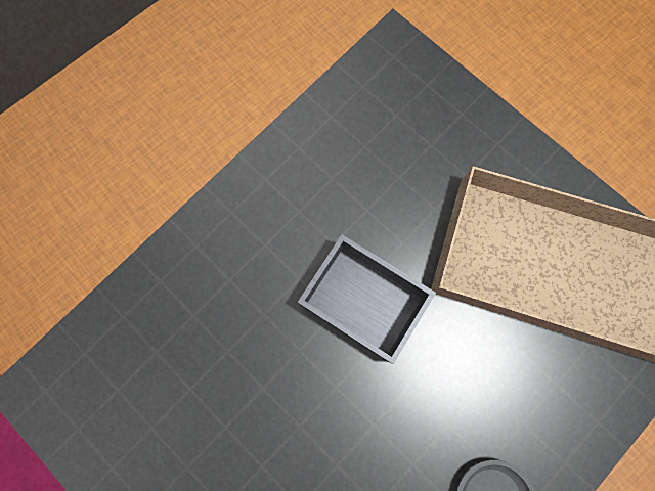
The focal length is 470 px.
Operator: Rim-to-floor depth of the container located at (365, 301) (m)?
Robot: 0.033
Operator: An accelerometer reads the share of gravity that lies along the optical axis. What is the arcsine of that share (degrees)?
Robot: 79
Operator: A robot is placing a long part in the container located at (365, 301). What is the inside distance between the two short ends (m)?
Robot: 0.077
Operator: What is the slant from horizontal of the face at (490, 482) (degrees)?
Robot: 0
